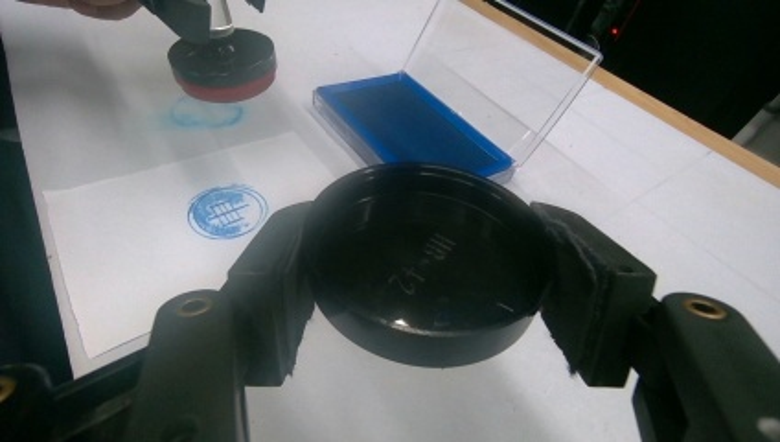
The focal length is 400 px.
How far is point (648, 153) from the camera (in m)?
0.350
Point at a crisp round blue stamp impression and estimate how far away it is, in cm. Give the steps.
Position in the image: (229, 209)
Edges: (188, 219), (266, 206)
Size in pixels = √((266 − 188)² + (219 − 206)²) = 79 px
Physical size ≈ 4.2 cm
Depth = focal length × physical size ÷ size in pixels = 400 × 4.2 ÷ 79 = 21.3 cm
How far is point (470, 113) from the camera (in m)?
0.309
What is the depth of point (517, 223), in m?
0.109
